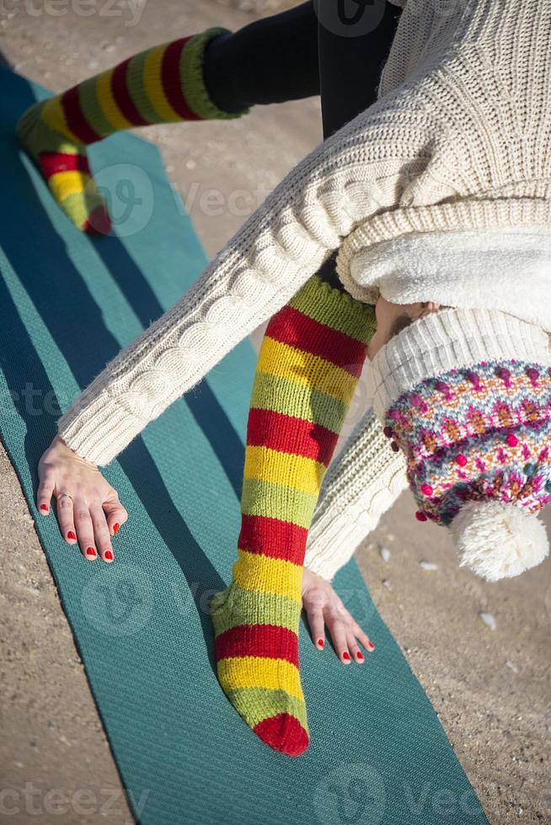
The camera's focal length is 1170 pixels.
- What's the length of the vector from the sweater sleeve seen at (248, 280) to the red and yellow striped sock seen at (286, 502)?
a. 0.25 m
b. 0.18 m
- a. 0.25 m
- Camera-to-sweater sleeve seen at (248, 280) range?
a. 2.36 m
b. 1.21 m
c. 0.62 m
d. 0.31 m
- b. 1.21 m
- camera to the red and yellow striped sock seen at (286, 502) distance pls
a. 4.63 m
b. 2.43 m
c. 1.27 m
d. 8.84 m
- c. 1.27 m
